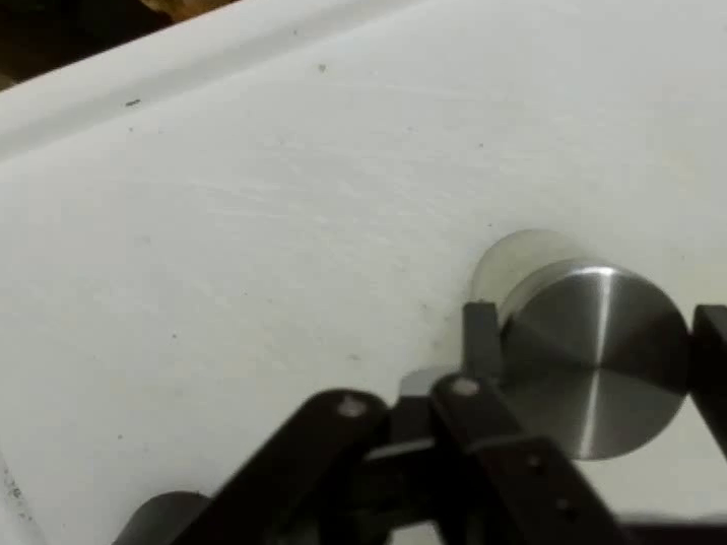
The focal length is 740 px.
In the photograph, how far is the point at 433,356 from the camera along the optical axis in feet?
0.841

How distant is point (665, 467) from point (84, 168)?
22.5 centimetres

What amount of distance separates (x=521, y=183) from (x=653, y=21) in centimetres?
6.8

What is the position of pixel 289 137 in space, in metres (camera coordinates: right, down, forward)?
(-0.024, -0.044, 0.250)

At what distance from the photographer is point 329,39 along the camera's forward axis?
245 millimetres

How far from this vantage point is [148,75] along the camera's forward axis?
25.2 centimetres

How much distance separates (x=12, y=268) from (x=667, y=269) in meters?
0.220

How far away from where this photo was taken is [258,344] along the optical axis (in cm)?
26.0

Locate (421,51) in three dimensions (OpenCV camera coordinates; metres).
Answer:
(0.019, -0.072, 0.243)

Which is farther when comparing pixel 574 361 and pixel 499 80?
pixel 499 80

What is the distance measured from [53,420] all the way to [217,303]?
7.0 centimetres

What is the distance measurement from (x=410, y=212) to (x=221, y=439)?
4.04 inches

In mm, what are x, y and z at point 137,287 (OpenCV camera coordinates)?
(-75, 5, 261)

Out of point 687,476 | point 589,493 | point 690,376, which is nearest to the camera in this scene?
point 589,493

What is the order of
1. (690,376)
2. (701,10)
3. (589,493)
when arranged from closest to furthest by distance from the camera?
(589,493) → (690,376) → (701,10)

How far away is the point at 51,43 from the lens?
18.67 inches

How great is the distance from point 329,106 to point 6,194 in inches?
4.32

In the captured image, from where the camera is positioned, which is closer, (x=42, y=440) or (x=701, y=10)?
(x=701, y=10)

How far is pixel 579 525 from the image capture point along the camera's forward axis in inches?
3.27

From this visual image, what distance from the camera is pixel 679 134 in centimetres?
23.9

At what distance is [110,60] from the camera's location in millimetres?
252

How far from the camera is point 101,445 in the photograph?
270 mm

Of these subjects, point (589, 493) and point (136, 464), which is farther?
point (136, 464)
